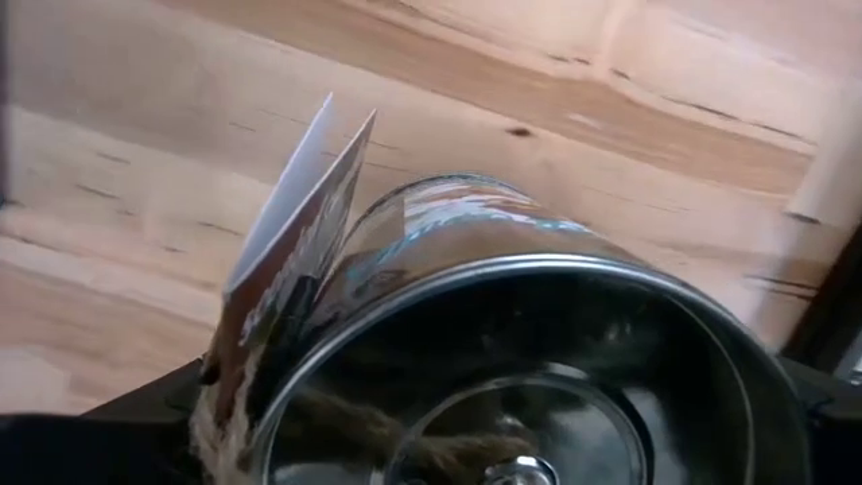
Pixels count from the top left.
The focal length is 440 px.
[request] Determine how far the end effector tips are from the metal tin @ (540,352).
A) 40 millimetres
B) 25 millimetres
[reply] B
